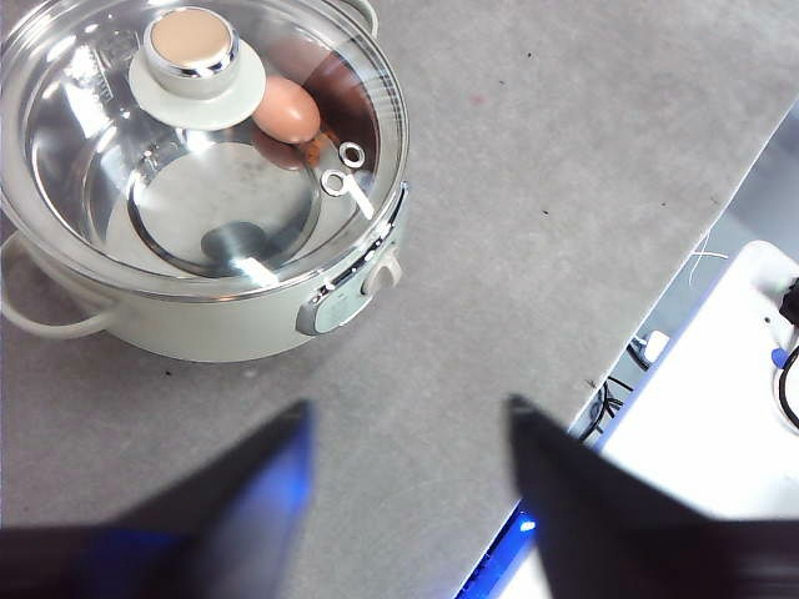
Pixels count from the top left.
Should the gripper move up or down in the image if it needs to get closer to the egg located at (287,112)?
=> up
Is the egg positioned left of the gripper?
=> yes
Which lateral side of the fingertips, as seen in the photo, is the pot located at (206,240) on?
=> left
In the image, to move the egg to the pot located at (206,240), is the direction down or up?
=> down
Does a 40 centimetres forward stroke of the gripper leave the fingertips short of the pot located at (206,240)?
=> no
